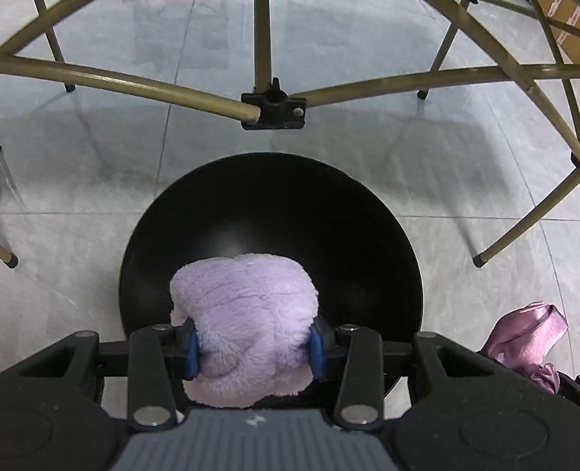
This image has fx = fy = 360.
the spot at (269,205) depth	33 cm.
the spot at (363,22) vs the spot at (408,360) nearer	The spot at (408,360).
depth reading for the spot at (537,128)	83 cm.
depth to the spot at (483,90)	85 cm.
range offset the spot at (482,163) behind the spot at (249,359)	59 cm.
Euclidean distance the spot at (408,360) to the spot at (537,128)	107 cm.
